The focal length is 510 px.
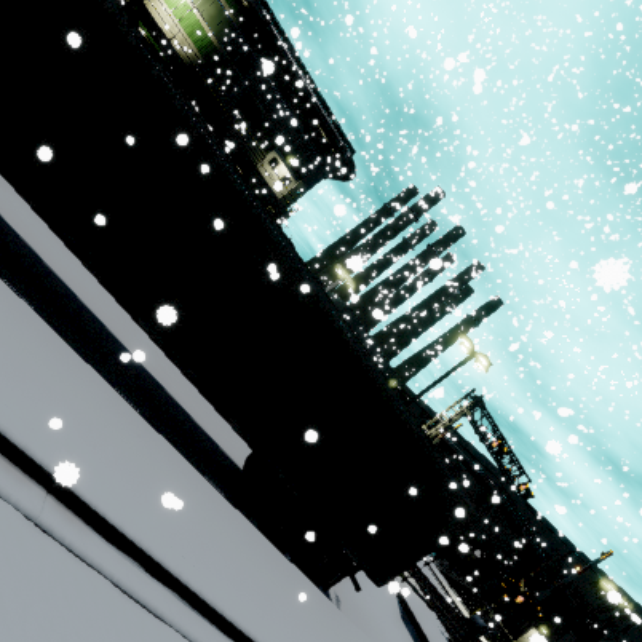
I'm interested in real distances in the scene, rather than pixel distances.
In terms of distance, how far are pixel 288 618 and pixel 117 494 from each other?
3.64 meters

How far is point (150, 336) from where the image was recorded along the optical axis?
27.5ft

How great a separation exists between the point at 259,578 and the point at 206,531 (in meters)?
1.26

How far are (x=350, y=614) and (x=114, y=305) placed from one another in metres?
9.68

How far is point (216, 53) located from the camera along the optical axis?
3592cm

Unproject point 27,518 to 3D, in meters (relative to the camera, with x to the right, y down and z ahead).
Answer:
(-2.62, 1.76, 4.13)

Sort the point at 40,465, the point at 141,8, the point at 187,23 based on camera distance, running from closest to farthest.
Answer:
1. the point at 40,465
2. the point at 141,8
3. the point at 187,23

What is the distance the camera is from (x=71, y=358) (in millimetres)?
6690

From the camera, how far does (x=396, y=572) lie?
37.0 feet

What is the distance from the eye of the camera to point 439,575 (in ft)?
146

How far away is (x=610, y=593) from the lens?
22.5ft

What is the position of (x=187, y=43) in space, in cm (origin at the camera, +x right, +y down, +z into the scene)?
(-921, -1846, 3521)

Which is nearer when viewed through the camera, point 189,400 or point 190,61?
point 189,400

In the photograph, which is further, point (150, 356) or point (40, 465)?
point (150, 356)

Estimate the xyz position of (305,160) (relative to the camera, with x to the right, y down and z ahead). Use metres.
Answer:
(-1.45, -11.92, 39.93)

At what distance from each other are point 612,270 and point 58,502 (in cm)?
479

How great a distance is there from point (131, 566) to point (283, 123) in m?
37.7

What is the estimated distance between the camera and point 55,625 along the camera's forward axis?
3.60m

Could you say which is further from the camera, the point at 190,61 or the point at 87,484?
the point at 190,61

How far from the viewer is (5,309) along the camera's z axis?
5.97 meters

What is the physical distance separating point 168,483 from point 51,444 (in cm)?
226

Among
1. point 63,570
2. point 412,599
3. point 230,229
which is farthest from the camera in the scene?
point 412,599

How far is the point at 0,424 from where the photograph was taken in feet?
13.9
